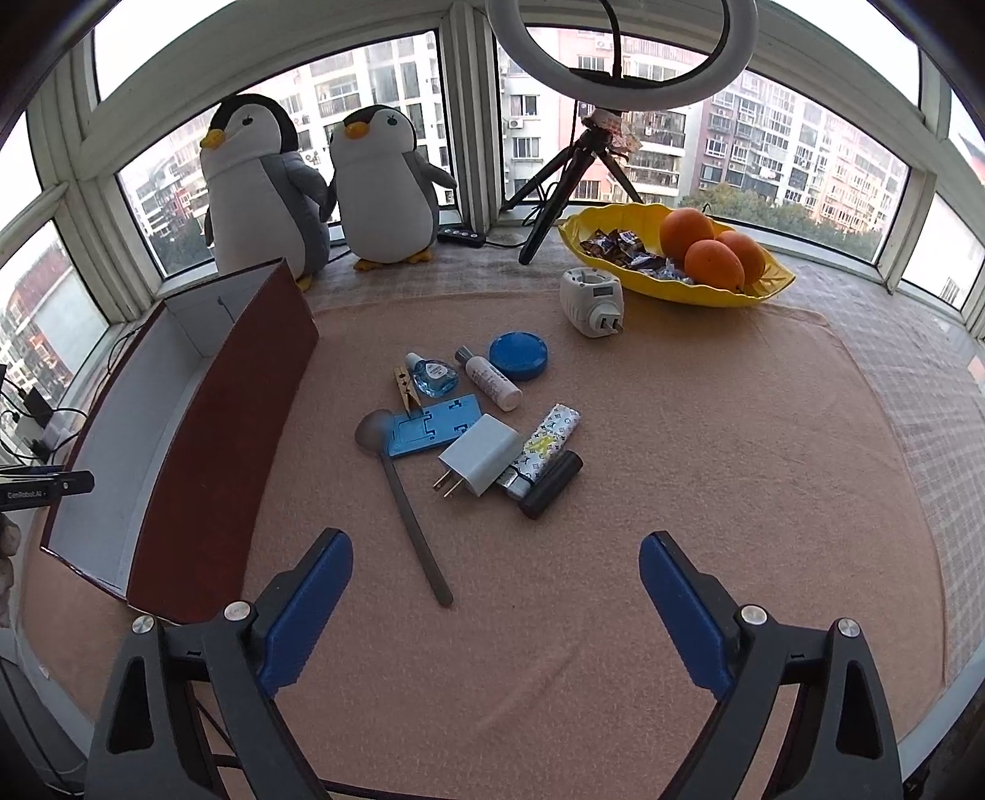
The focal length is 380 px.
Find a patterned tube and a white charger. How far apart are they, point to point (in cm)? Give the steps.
Patterned tube: at (545, 446), depth: about 26.5 cm
White charger: at (480, 463), depth: about 24.3 cm
Difference in the image plane: about 4.5 cm
Depth difference = 26.5 - 24.3 = 2.2 cm
Distance = sqrt(difference in the image plane^2 + depth difference^2) = sqrt(4.5^2 + 2.2^2) = 5.0 cm
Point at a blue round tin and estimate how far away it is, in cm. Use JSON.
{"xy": [518, 356], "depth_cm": 31.5}
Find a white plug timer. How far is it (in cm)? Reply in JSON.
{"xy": [592, 301], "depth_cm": 31.5}
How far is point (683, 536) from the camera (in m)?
0.227
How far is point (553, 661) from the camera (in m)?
0.189
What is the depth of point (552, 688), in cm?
17.9
